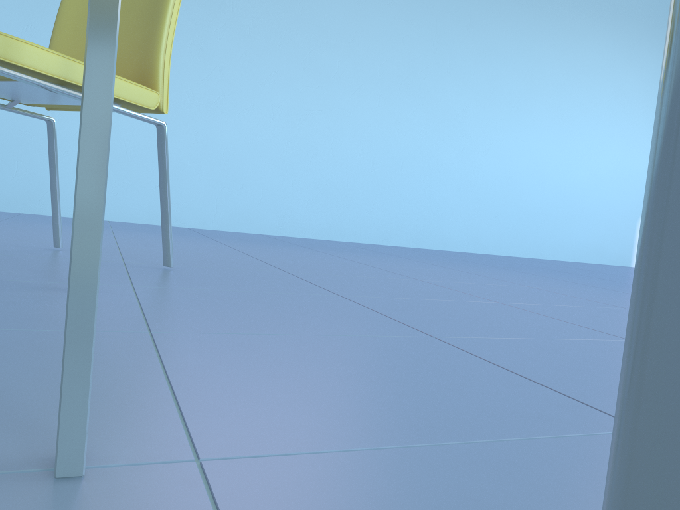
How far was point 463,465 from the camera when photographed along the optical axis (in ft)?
1.31

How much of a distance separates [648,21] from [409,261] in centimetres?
321

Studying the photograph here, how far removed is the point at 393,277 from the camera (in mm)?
1645

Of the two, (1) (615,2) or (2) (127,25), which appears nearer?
(2) (127,25)

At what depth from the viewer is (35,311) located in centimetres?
74

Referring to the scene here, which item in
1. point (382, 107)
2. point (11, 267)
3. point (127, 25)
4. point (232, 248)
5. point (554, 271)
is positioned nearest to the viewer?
point (11, 267)

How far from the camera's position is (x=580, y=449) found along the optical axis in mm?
453

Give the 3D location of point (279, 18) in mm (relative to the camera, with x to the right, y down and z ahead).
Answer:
(-328, -1278, 3178)

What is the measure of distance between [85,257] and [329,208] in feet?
10.1

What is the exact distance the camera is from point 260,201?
3246 millimetres

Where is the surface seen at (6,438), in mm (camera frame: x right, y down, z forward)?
(-208, 115, 368)

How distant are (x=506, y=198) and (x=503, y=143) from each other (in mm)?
353

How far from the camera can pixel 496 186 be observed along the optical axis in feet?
12.2

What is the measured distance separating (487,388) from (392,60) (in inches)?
122

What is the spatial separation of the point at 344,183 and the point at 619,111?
2118mm

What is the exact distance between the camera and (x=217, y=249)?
1962mm

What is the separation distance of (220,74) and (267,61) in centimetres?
26

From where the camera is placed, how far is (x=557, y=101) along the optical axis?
387cm

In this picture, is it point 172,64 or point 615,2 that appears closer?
point 172,64

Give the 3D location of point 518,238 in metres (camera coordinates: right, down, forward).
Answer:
(1.16, -0.11, 3.83)

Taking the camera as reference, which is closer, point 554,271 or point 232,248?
point 232,248

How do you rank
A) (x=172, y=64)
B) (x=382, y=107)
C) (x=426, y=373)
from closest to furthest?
(x=426, y=373) < (x=172, y=64) < (x=382, y=107)

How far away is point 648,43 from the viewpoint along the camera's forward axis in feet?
13.8
